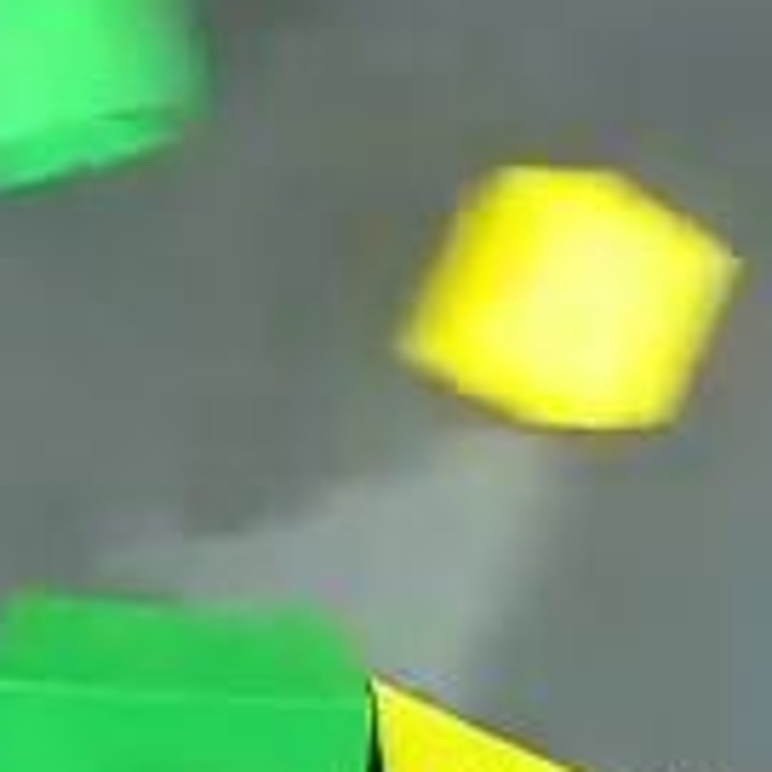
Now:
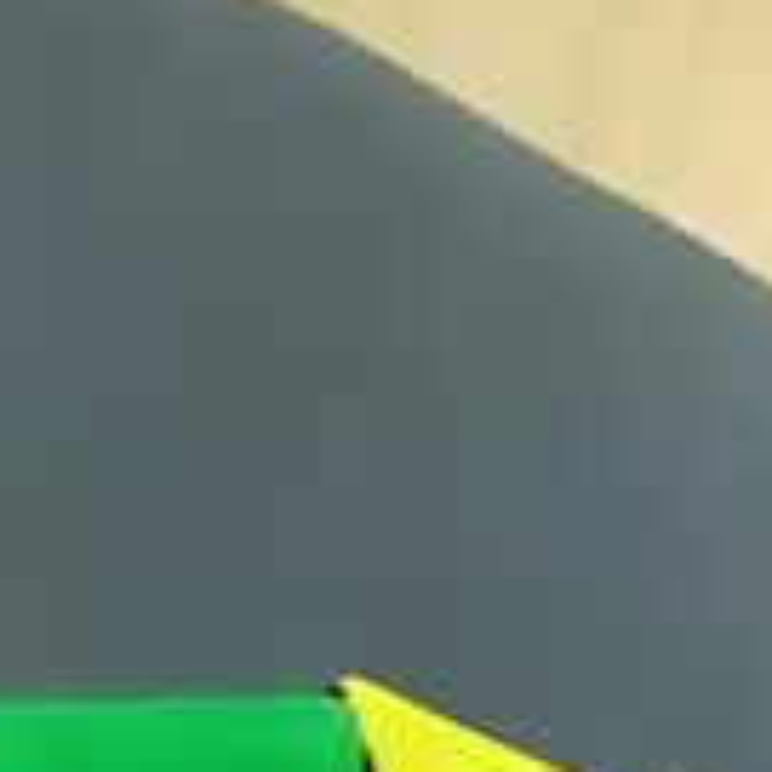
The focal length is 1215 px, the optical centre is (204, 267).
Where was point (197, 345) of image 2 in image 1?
out of view
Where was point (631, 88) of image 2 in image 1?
out of view
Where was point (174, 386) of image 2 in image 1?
out of view
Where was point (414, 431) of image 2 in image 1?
out of view
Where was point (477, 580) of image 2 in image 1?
out of view
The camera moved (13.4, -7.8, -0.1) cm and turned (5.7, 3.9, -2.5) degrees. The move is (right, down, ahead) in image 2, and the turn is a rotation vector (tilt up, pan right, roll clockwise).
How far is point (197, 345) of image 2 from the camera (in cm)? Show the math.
Match in image 1: out of view, so can't triangulate
Depth ≈ 24.1 cm
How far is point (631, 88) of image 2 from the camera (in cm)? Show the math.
Match in image 1: out of view, so can't triangulate
Depth ≈ 110.5 cm
